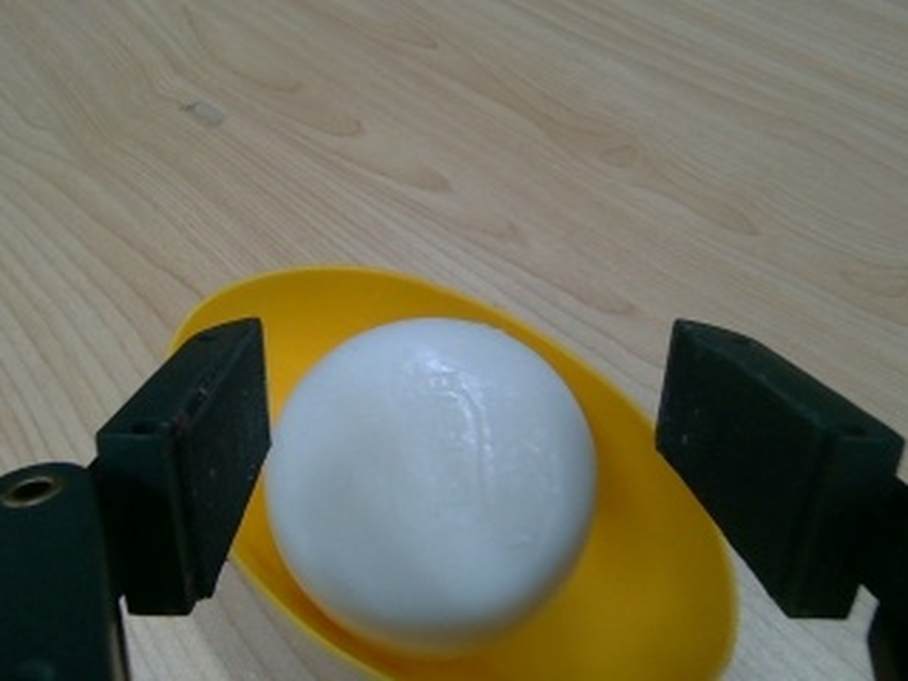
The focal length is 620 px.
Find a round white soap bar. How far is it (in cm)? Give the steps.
Position in the image: (429, 469)
Edge pixels: (305, 586), (558, 375)
Size in the image = sqrt((558 - 305)^2 + (586 - 375)^2) = 329 px
Real size ≈ 6.2 cm
Distance = focal length * real size / size in the image = 620 * 6.2 / 329 = 11.7 cm
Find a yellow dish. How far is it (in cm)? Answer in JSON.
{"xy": [637, 617], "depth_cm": 11.7}
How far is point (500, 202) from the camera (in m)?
0.231
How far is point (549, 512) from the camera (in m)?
0.107
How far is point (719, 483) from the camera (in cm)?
8.7
